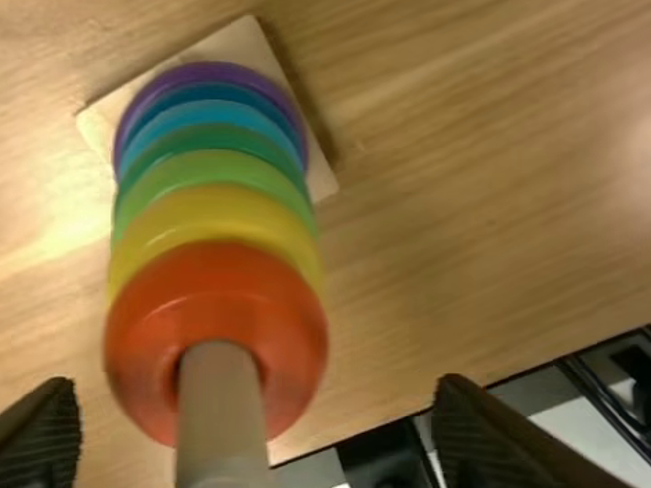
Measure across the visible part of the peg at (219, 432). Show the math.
True size ≈ 1.3 cm
Edge pixels: (179, 436), (265, 429)
Apparent size = √((265 − 179)² + (436 − 429)²) = 86 px
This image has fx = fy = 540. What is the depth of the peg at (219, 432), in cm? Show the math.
Distance = focal length × true size ÷ apparent size = 540 × 1.3 ÷ 86 = 8.2 cm
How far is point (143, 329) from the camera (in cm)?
9.7
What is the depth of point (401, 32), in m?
0.23
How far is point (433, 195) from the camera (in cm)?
26.4
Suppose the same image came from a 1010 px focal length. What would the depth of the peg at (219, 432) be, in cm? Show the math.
Distance = focal length × true size ÷ apparent size = 1010 × 1.3 ÷ 86 = 15.3 cm
